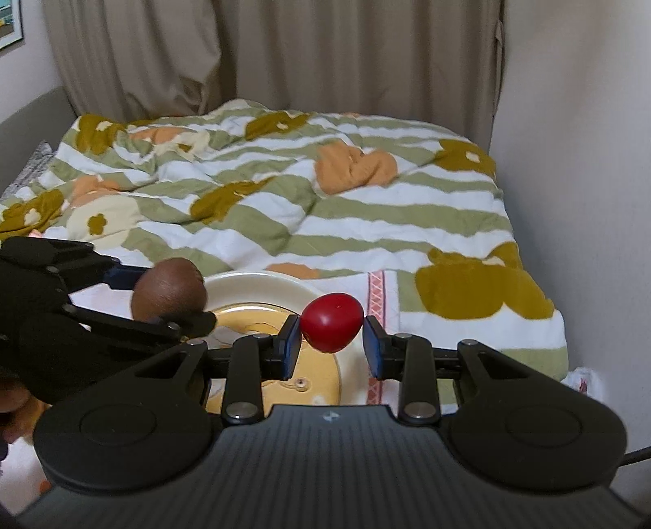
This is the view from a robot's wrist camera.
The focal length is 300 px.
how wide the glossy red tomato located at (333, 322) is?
about 0.031 metres

